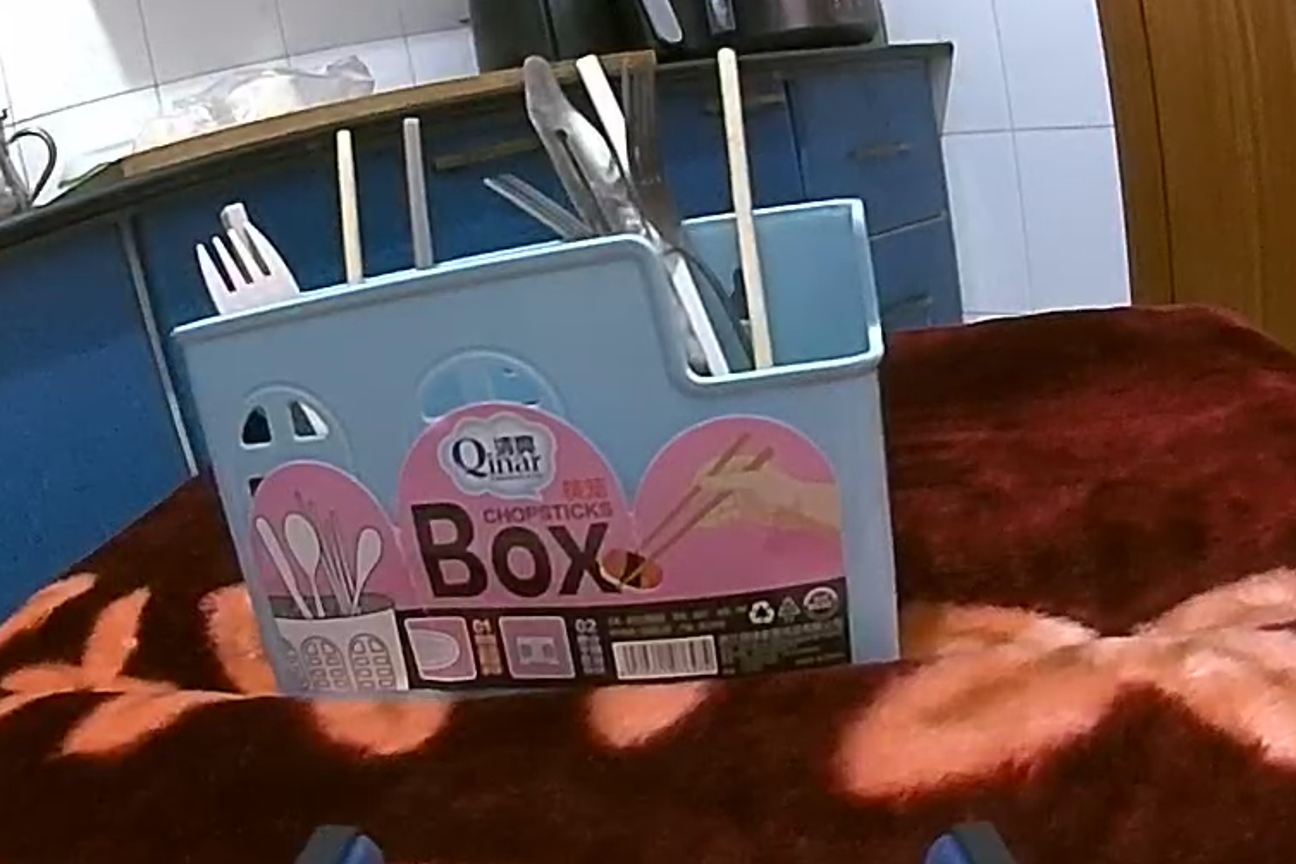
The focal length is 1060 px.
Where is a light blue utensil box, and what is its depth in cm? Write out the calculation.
Location: (477, 477)
Opposite edges: (513, 249), (582, 683)
Apparent span = sqrt((582 - 513)^2 + (683 - 249)^2) = 439 px
Actual span ≈ 11.2 cm
Distance = focal length * actual span / apparent span = 1060 * 11.2 / 439 = 27.0 cm
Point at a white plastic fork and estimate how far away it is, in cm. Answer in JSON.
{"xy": [248, 276], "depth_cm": 30.5}
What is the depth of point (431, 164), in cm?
88.6
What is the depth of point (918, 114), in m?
1.442
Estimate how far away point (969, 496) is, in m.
0.329
